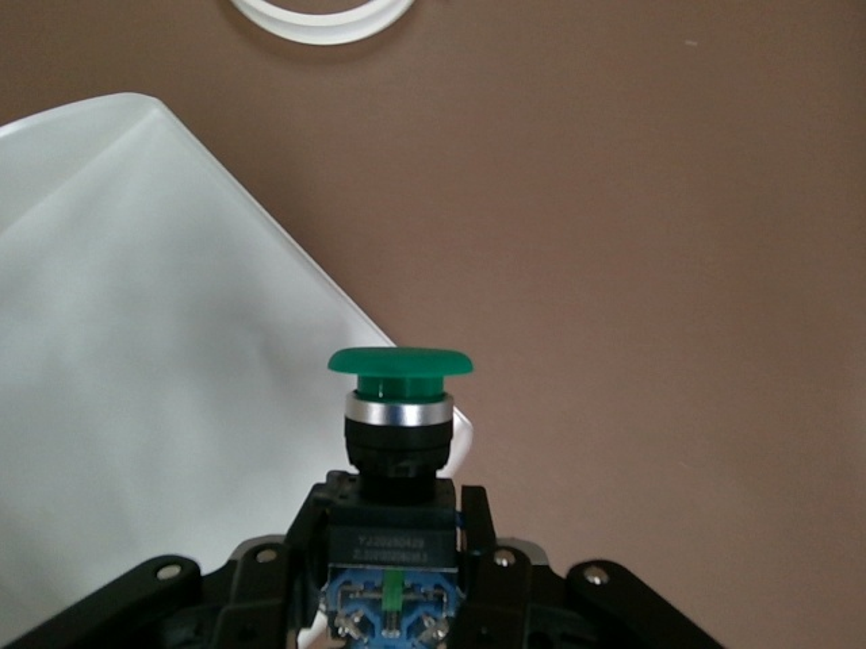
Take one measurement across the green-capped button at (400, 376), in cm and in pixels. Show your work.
Physical size ≈ 1.4 cm
Endpoints: (400, 348), (400, 402)
Size in the image = 402 - 348 = 54 px
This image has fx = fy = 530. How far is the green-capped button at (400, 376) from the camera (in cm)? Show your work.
Distance from the camera = focal length × physical size / size in the image = 530 × 1.4 / 54 = 13.7 cm
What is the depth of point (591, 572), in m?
0.108
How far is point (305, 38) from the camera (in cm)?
37.1
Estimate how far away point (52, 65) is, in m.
0.351
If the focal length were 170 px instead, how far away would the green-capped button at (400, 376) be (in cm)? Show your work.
Distance from the camera = focal length × physical size / size in the image = 170 × 1.4 / 54 = 4.4 cm
